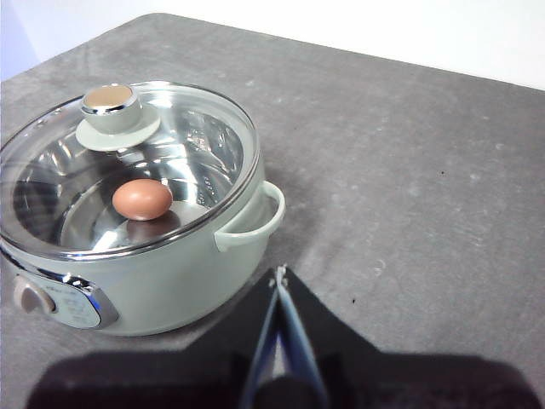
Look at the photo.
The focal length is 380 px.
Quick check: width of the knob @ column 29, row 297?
3.2 centimeters.

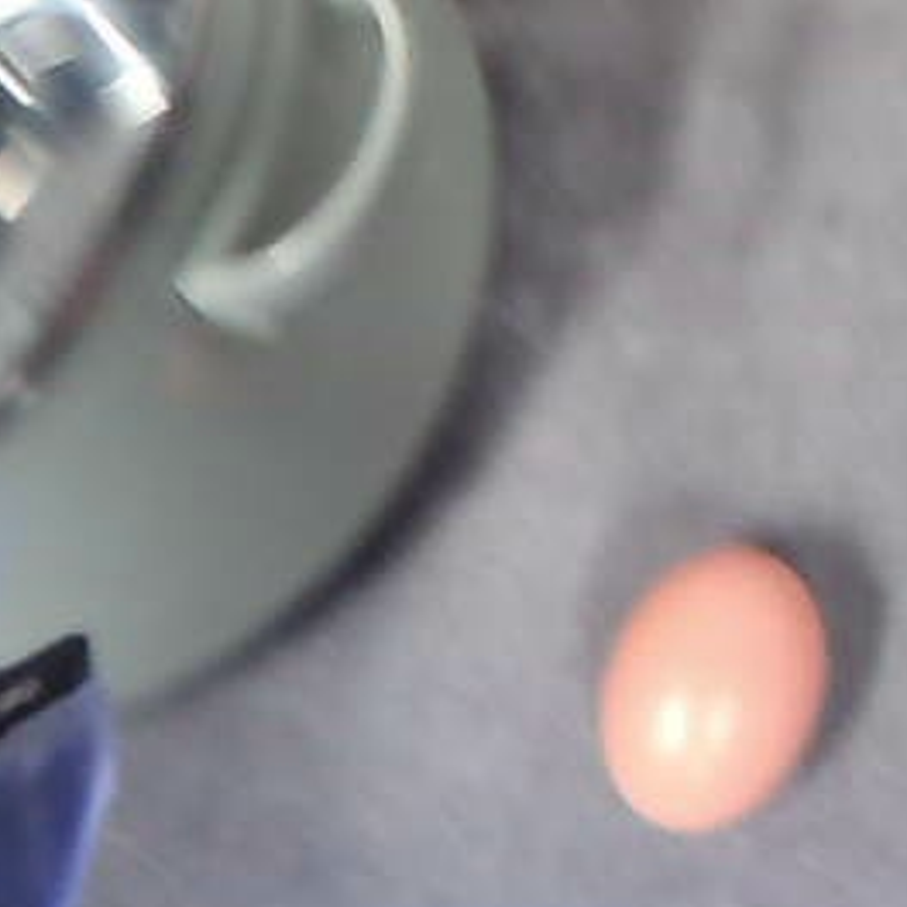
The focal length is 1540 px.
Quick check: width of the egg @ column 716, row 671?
4.6 centimeters.

